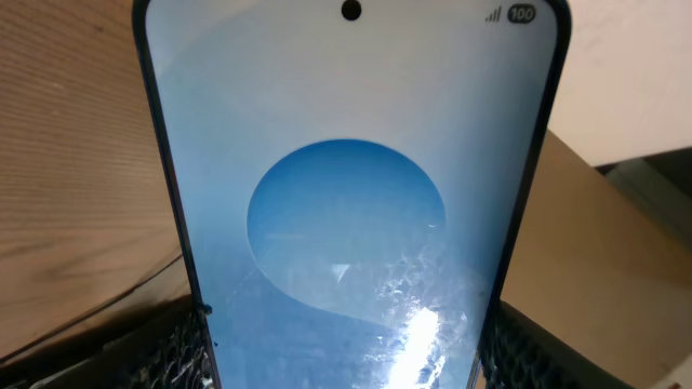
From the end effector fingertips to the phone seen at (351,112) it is 56mm.
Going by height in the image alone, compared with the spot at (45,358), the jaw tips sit higher.
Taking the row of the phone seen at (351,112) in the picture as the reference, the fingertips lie below it.
